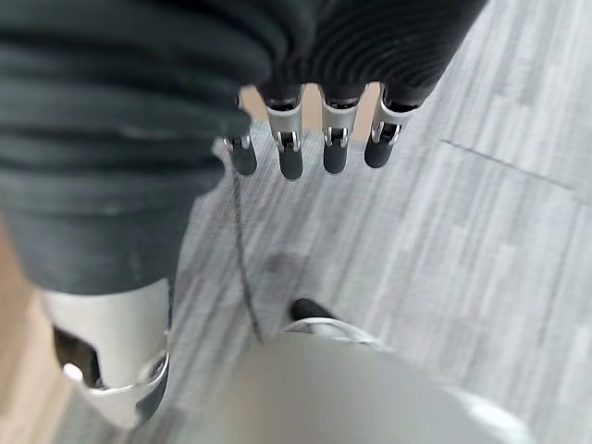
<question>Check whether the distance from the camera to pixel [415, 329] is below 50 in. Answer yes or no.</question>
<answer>Yes</answer>
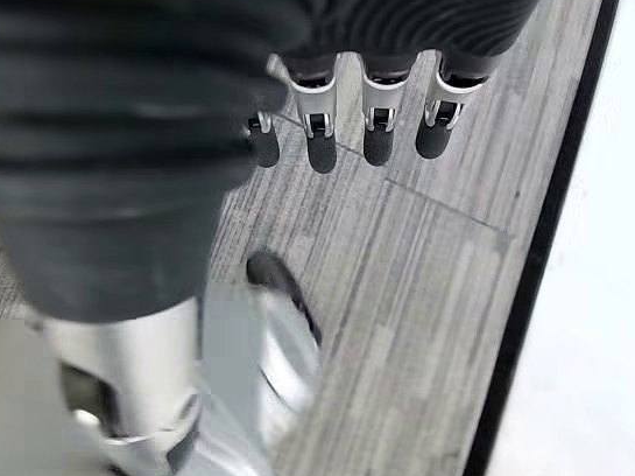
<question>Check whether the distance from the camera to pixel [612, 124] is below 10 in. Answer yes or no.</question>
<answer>No</answer>
